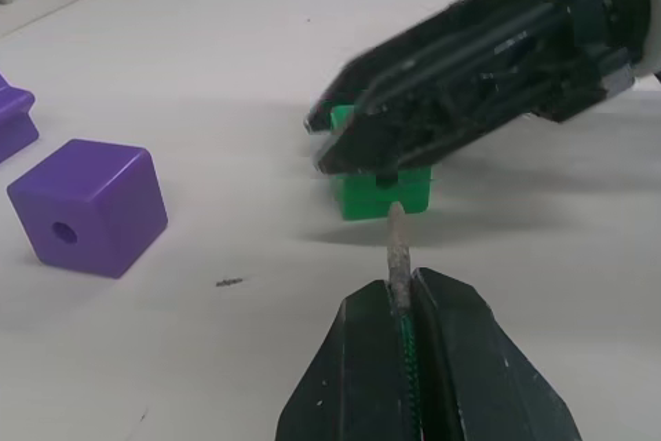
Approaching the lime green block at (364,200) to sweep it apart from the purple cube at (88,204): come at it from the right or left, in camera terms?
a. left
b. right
a

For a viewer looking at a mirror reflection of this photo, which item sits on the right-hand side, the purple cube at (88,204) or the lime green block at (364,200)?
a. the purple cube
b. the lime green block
a

